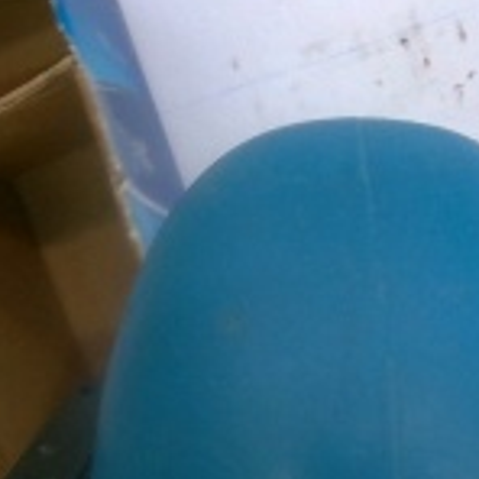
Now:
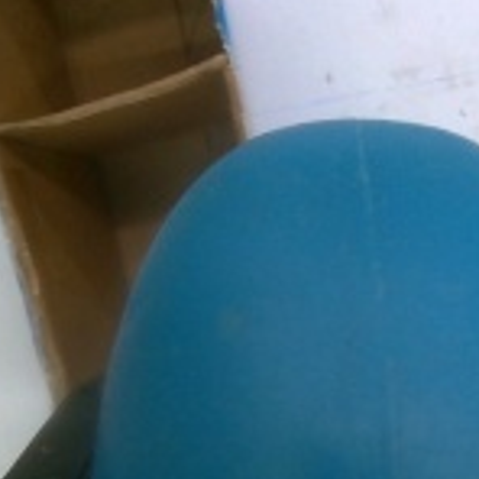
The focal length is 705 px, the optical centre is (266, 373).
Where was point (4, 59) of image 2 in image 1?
out of view
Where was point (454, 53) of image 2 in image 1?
[362, 20]
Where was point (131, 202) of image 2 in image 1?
[51, 219]
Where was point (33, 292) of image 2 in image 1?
out of view
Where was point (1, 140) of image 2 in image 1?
out of view
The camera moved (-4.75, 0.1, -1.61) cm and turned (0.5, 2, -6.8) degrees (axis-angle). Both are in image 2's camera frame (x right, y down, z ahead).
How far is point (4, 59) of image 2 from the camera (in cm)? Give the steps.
In image 1: out of view, so can't triangulate
Depth by eye ≈ 30.4 cm
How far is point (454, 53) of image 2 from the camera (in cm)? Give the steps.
In image 1: (362, 20)
Lens distortion: small
Without the rotation = (362, 20) rotated by (-0.5, -2, 6.8) degrees = (377, 42)
Disparity in x = 377 − 454 = -77 px
Pixels from centre = 377 − 266 = 111 px
Depth = (focal length × move right − pixels from centre × move ahead) / disparity = (705 × (-4.75) − 111 × (-1.61)) / (-77) = (-3348.75 − (-178.71)) / (-77) = -3170.04 / (-77) = 41.2 cm
